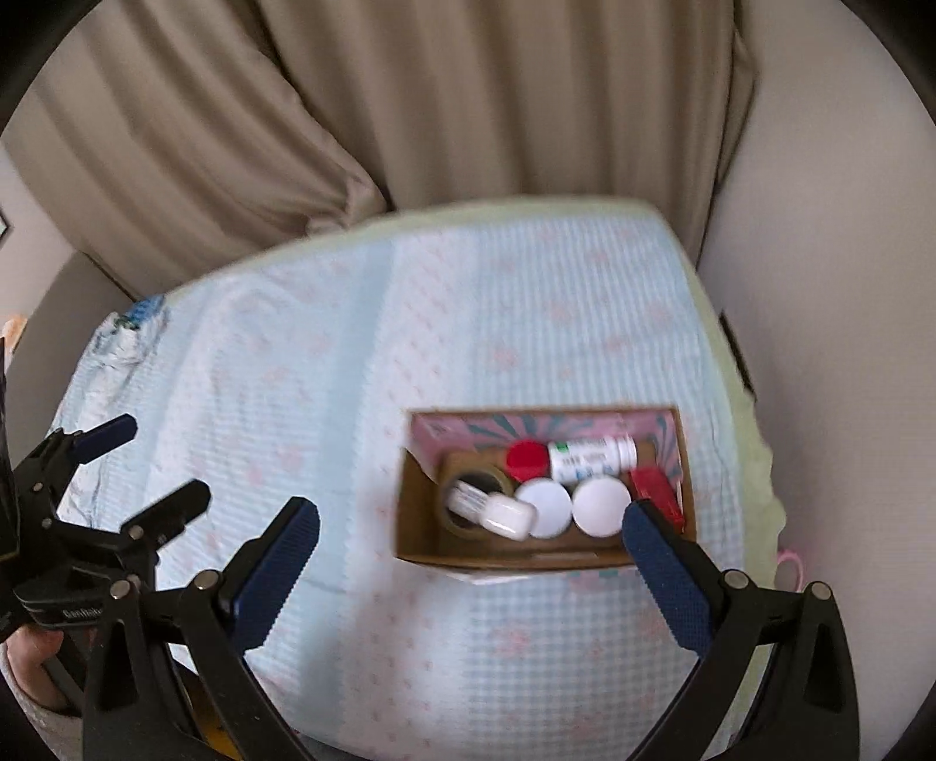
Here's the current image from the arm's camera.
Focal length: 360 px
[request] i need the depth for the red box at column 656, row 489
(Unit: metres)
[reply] 0.340
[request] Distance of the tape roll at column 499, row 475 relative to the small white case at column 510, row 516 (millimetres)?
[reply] 54
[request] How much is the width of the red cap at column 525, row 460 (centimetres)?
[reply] 5.4
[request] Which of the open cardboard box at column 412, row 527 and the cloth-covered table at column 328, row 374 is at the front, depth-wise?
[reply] open cardboard box
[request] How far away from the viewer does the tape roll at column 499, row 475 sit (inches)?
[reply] 16.0
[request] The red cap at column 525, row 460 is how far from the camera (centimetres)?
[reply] 40.8
